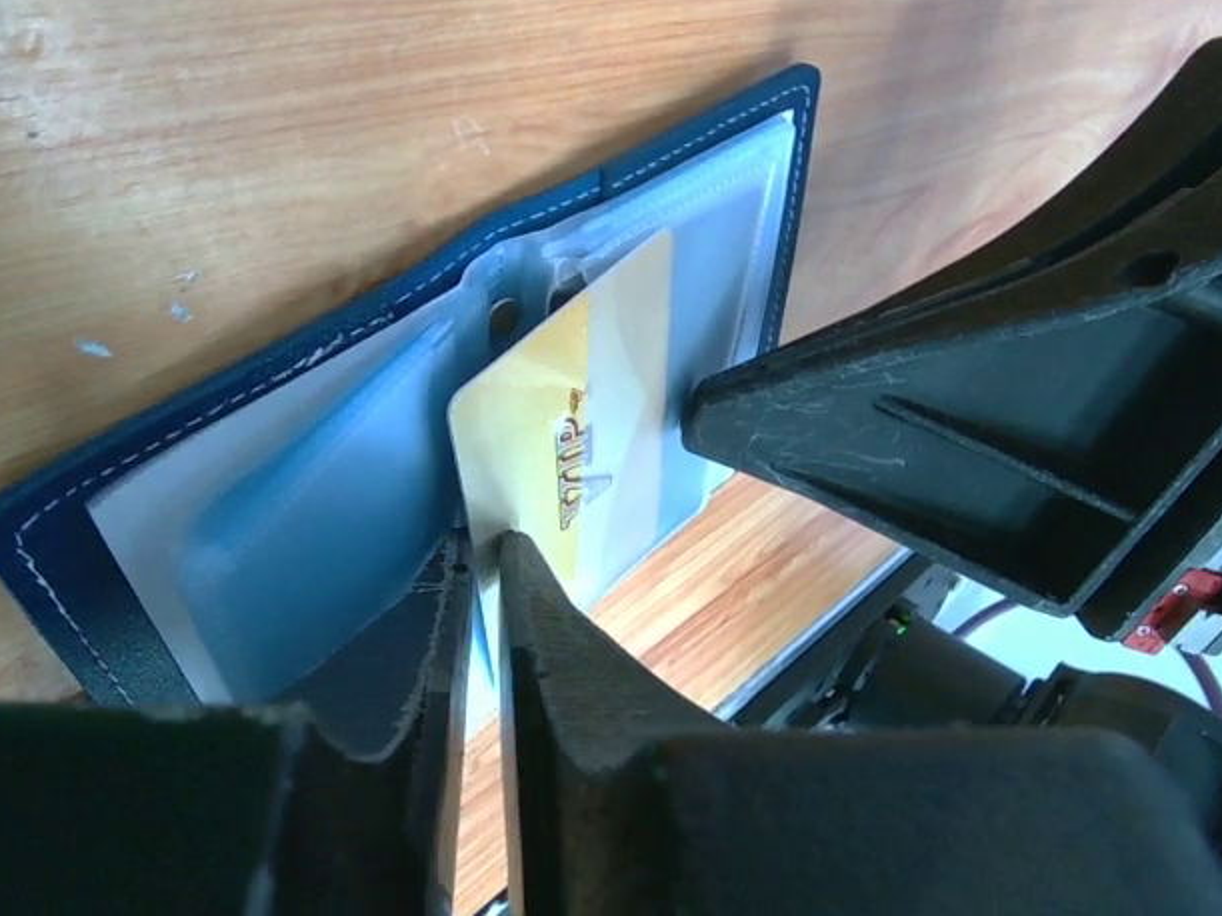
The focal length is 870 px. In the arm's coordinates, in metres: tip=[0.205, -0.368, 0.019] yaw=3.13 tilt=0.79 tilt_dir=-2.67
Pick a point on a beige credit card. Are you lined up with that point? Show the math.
Beige credit card: at (555, 417)
Spot straight below the gripper: (483, 545)
Gap right in the image ≈ 0.016 m
Gap up in the image ≈ 0.019 m
Image right, in the arm's axes = (cos(yaw), sin(yaw)) = (cos(3.13), sin(3.13)) = (-1.000, 0.012)
Image up, in the arm's axes = (-sin(yaw), cos(yaw)) = (-0.012, -1.000)
Move = gap right · image right + gap up · image up = 0.016 · (-1.000, 0.012) + 0.019 · (-0.012, -1.000) = (-0.016, -0.019) m
New position = tip + move = (0.205, -0.368) + (-0.016, -0.019) = (0.189, -0.387) m
Distance to move = √((-0.016)² + (-0.019)²) = 0.025 m
Lined up (within 0.02 m)? 0.025 ≥ 0.02, so no
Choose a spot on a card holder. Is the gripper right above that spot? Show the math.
Card holder: at (203, 551)
Spot straight below the gripper: (483, 545)
Gap right in the image ≈ -0.045 m
Gap up in the image ≈ 0.017 m
Image right, in the arm's axes = (cos(yaw), sin(yaw)) = (cos(3.13), sin(3.13)) = (-1.000, 0.012)
Image up, in the arm's axes = (-sin(yaw), cos(yaw)) = (-0.012, -1.000)
Move = gap right · image right + gap up · image up = -0.045 · (-1.000, 0.012) + 0.017 · (-0.012, -1.000) = (0.045, -0.018) m
New position = tip + move = (0.205, -0.368) + (0.045, -0.018) = (0.250, -0.386) m
Distance to move = √(0.045² + (-0.018)²) = 0.048 m
Lined up (within 0.02 m)? 0.048 ≥ 0.02, so no
